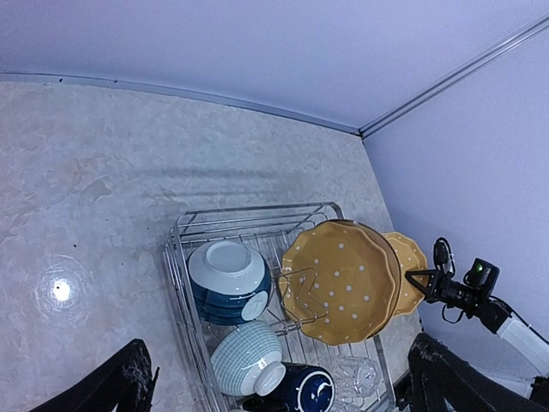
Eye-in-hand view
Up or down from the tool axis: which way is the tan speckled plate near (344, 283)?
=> down
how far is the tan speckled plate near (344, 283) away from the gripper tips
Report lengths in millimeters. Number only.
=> 378
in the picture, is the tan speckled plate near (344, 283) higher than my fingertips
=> yes
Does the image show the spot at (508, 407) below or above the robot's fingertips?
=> below
